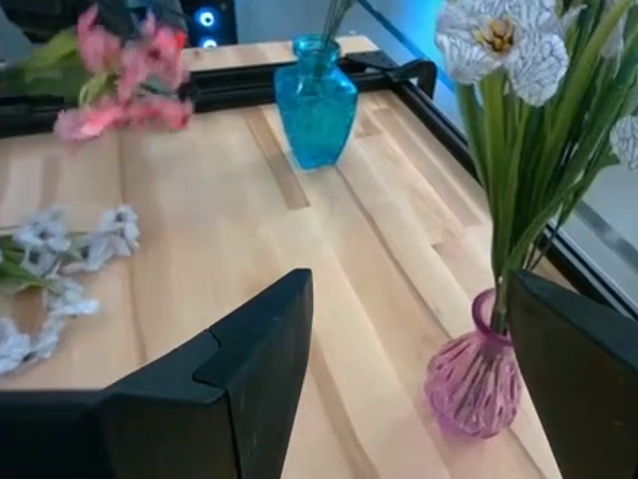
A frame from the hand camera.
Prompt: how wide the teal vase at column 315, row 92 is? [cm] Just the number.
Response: 8.2

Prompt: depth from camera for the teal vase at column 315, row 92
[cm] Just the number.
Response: 45.4

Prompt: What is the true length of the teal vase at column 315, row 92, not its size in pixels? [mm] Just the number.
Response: 129

